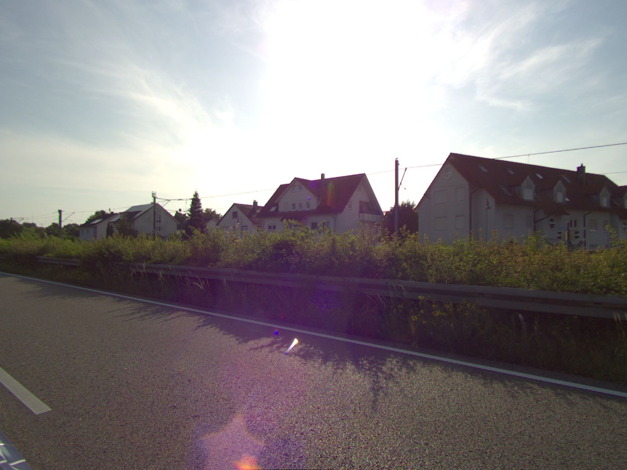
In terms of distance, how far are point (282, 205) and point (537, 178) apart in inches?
1249

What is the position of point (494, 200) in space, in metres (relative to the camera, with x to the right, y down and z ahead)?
(16.97, -3.13, 37.63)

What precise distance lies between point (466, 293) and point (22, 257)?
21.6 meters

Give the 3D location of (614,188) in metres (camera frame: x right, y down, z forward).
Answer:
(36.90, -5.57, 49.75)

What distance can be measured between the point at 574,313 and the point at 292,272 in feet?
15.1

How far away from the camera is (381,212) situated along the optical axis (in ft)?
187

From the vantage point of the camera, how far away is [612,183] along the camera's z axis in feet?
177

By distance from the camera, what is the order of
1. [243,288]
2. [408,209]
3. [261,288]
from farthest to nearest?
[408,209]
[243,288]
[261,288]

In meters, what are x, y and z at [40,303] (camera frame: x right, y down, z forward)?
(-6.58, 1.61, 9.13)

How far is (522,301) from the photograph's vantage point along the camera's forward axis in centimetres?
529

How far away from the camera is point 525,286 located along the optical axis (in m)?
5.25

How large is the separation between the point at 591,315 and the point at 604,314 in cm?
17

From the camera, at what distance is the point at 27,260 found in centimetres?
1843

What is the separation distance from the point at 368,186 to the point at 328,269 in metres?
48.3

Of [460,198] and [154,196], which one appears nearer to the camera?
[460,198]

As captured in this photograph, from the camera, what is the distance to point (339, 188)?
5363cm

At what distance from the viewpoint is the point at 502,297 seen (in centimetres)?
552

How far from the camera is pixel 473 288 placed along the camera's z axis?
5.60m

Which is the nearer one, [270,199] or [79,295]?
[79,295]

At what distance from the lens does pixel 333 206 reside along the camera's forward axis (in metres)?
50.7

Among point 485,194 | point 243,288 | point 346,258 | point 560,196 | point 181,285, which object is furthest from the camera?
point 560,196

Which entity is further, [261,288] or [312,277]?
[261,288]

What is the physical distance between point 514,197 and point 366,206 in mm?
21887
